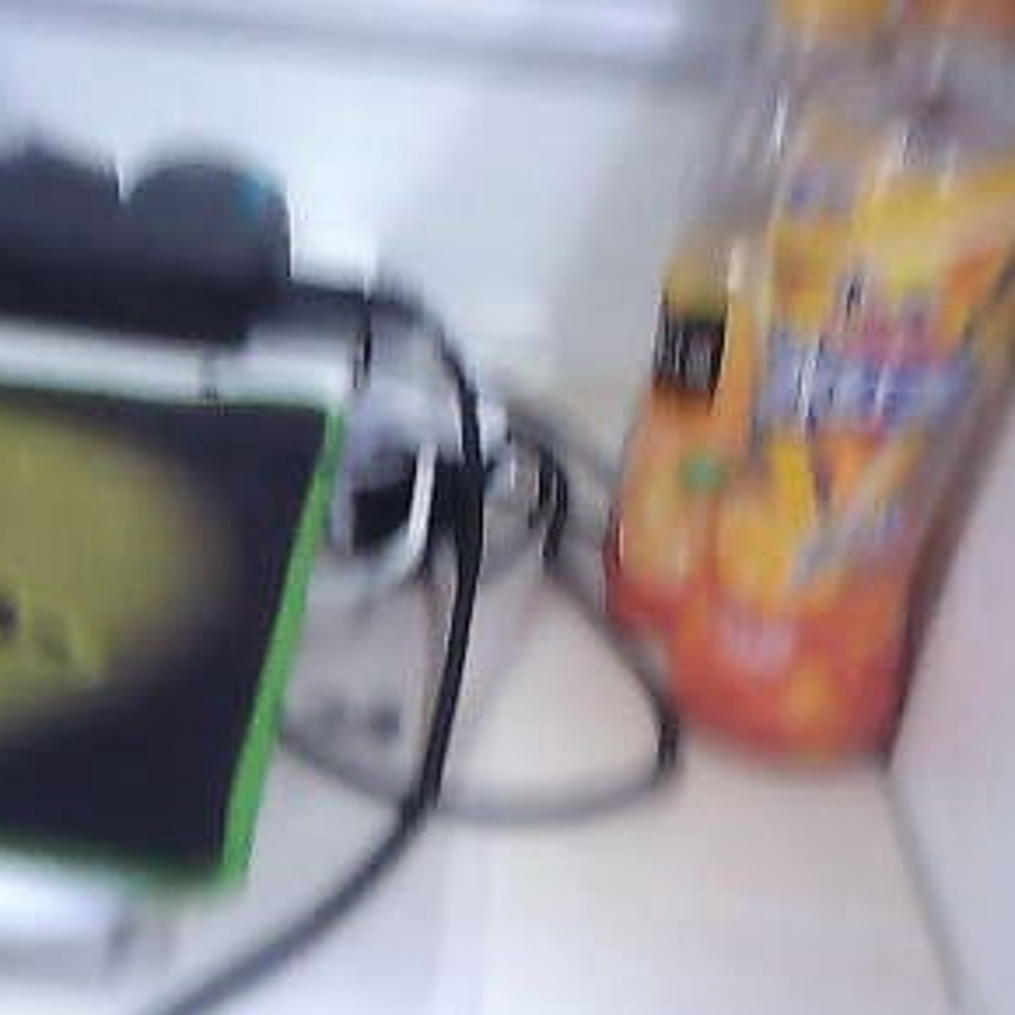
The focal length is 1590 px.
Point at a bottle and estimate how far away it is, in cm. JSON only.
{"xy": [915, 208], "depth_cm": 38.2}
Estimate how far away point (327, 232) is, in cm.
69.3
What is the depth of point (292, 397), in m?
0.505
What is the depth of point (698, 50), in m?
0.638
